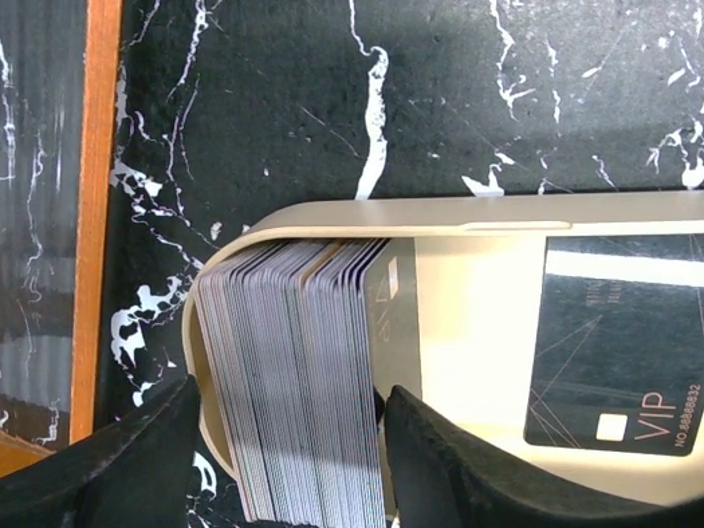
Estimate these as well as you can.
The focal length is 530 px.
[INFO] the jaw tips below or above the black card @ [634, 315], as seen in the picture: below
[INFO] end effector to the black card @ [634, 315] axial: 3 cm
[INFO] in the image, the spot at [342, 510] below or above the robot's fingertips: below
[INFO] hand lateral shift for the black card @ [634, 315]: right: 11 cm
